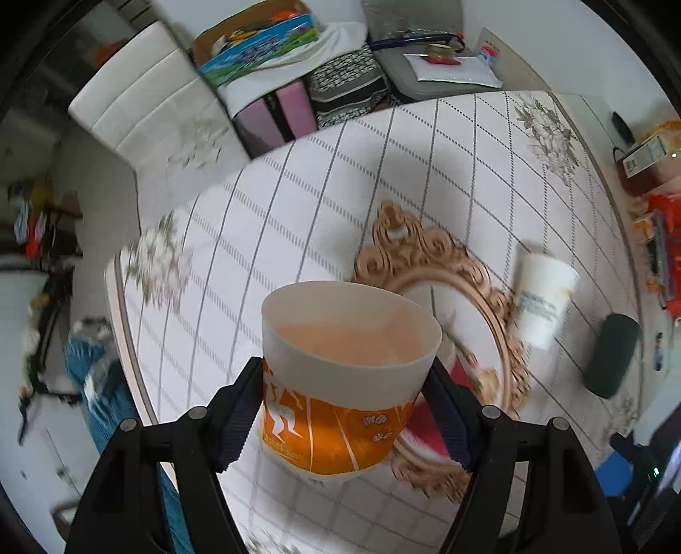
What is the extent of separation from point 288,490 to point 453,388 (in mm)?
327

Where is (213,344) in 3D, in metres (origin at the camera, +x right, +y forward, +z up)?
(-0.166, 0.302, -0.070)

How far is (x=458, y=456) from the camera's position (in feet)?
0.23

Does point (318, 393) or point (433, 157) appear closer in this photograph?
point (318, 393)

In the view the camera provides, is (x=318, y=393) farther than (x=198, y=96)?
No

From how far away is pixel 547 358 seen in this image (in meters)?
0.26

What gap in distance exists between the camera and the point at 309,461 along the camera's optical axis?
0.09 metres

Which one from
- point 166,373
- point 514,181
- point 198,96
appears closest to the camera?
point 514,181

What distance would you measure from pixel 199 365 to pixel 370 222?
287 millimetres

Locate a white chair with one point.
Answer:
[149,106]

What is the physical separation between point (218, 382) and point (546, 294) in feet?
1.32

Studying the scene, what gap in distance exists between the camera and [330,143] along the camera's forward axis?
308 mm

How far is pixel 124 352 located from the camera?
0.32 meters

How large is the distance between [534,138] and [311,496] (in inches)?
24.97

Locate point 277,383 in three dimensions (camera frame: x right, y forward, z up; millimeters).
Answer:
(-25, 93, -36)

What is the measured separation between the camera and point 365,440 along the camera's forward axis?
0.09 metres

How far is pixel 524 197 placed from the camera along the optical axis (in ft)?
0.91

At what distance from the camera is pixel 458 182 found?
289 millimetres
